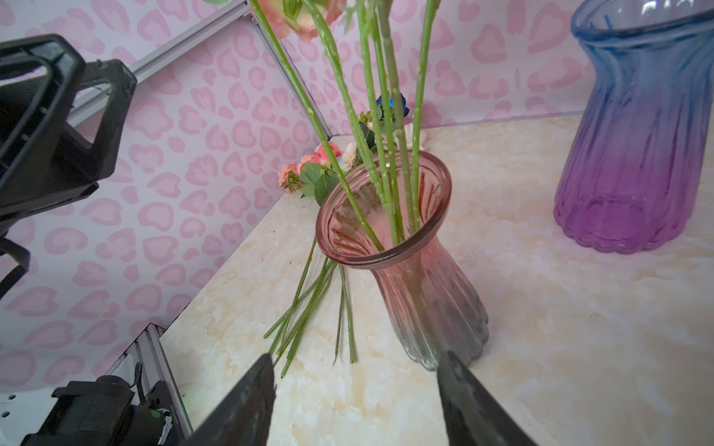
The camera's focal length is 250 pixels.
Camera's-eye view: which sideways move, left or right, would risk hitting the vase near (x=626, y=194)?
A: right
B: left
A
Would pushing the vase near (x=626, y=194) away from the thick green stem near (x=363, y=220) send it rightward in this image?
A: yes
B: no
A
